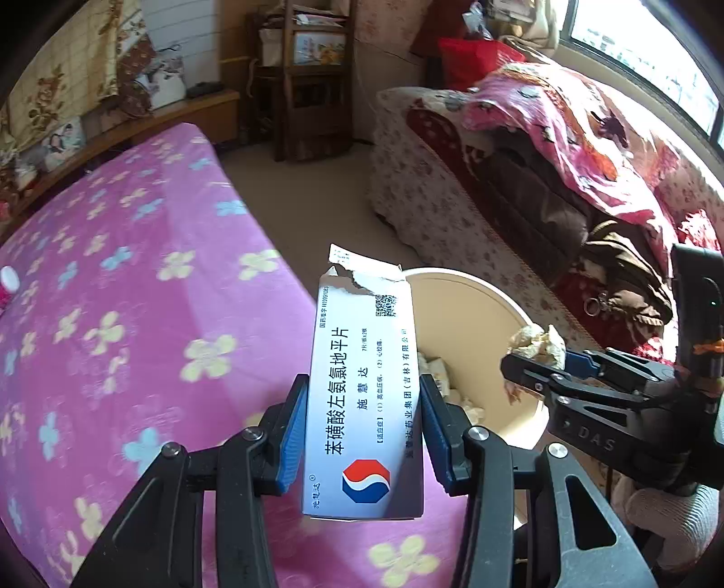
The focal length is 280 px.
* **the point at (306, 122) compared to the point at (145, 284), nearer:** the point at (145, 284)
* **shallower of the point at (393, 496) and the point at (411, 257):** the point at (393, 496)
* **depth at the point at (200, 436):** 14 centimetres
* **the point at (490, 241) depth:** 57 centimetres
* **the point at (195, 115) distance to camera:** 87 centimetres
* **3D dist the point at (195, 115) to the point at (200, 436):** 139 centimetres
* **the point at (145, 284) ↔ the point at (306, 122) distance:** 121 centimetres
